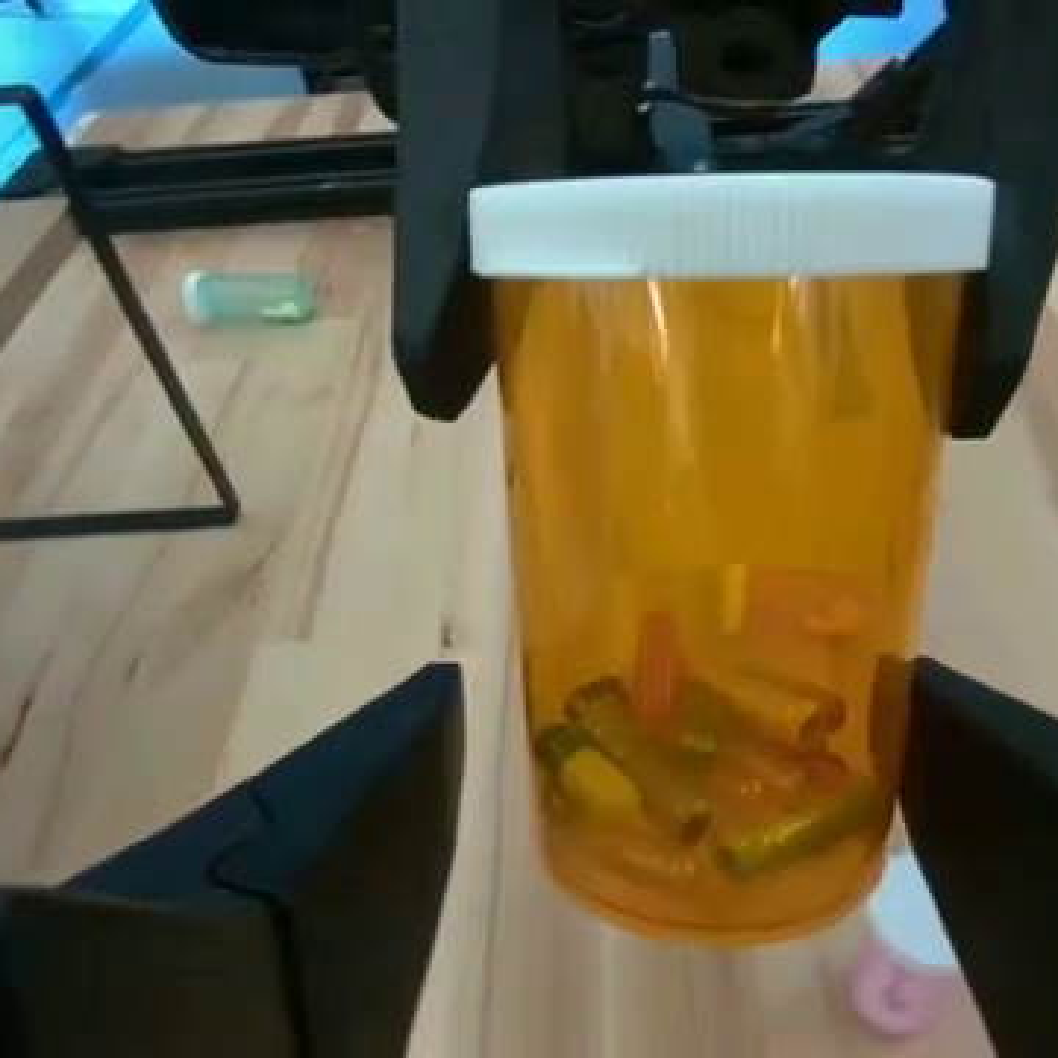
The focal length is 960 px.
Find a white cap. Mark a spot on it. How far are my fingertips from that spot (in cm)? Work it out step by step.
Where the fingertips would meet: pixel (673, 704), depth ≈ 11.0 cm
White cap: pixel (703, 224), depth ≈ 7.3 cm
Forward = object depth − fingertip depth = 7.3 − 11.0 = -3.7 cm
Right of the fingertips ≈ -0.1 cm
Down from the fingertips ≈ -4.3 cm
Distance = √(forward² + right² + down²) = √((-3.7)² + (-0.1)² + (-4.3)²) = 5.7 cm
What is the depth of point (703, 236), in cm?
7.3
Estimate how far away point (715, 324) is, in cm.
7.5
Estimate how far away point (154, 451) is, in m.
0.449
